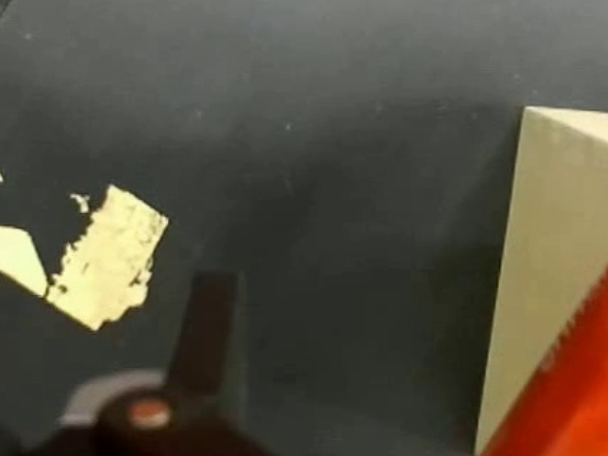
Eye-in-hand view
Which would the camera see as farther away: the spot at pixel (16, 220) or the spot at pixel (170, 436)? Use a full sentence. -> Between the spot at pixel (16, 220) and the spot at pixel (170, 436), the greater distance from the camera belongs to the spot at pixel (16, 220).
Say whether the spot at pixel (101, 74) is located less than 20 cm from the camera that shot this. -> no
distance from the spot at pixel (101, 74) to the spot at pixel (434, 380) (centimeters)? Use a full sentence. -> The Euclidean distance from the spot at pixel (101, 74) to the spot at pixel (434, 380) measures 17.0 cm.
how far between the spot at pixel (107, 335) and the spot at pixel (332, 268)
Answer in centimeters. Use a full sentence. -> As the crow flies, the spot at pixel (107, 335) to the spot at pixel (332, 268) is 8.6 cm.
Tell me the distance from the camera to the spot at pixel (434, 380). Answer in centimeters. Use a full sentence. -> From the lens, the spot at pixel (434, 380) is about 40.8 cm away.
